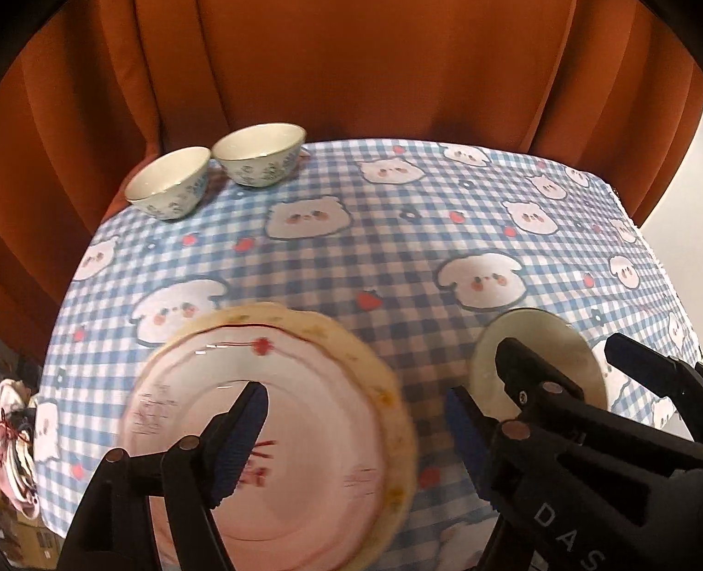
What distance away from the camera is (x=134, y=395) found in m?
0.142

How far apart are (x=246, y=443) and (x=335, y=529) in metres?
0.086

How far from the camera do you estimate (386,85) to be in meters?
0.380

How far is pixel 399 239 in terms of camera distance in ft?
1.021

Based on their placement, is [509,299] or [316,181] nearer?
[509,299]

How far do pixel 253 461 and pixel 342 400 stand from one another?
0.073 metres

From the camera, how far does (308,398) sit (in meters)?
0.170

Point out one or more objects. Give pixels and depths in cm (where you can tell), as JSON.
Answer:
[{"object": "orange curtain", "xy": [351, 58]}, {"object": "pink plate", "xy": [267, 432]}, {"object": "yellow-rimmed plate", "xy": [392, 395], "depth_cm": 16.8}, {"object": "tabletop", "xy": [397, 247], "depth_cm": 30.3}]

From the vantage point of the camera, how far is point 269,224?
12.60 inches

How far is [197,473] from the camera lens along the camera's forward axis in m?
0.058

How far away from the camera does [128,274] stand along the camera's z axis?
272 millimetres

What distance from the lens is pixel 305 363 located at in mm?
173

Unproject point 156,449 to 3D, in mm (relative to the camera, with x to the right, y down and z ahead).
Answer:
(-133, 106, 133)

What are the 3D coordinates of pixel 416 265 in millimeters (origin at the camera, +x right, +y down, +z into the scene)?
(68, -21, 289)

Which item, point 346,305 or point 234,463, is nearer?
point 234,463

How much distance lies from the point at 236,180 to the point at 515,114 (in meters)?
0.517

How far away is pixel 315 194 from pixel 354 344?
0.785 ft

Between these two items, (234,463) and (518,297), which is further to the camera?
(518,297)
